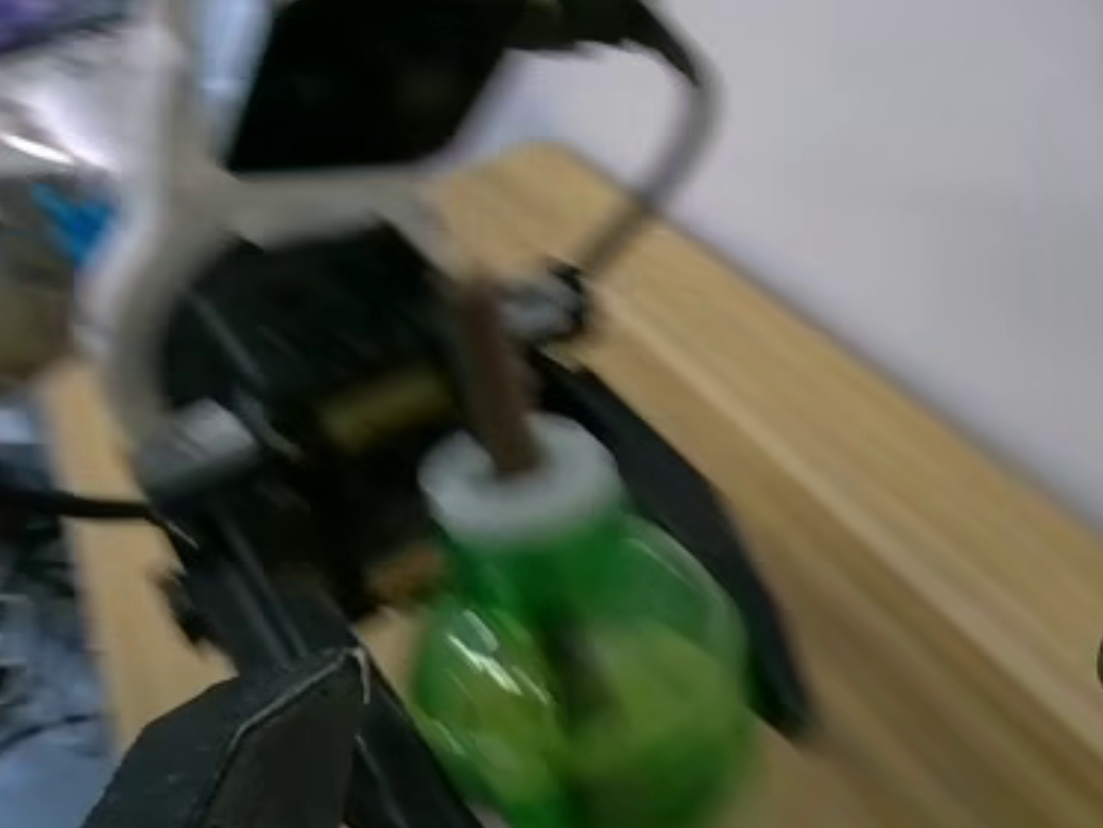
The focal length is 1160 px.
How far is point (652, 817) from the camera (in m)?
0.150
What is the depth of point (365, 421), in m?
0.178
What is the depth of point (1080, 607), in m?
0.358
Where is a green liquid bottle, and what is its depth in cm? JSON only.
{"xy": [578, 678], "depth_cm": 14.2}
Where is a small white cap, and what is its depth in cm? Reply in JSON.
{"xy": [539, 504], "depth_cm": 13.9}
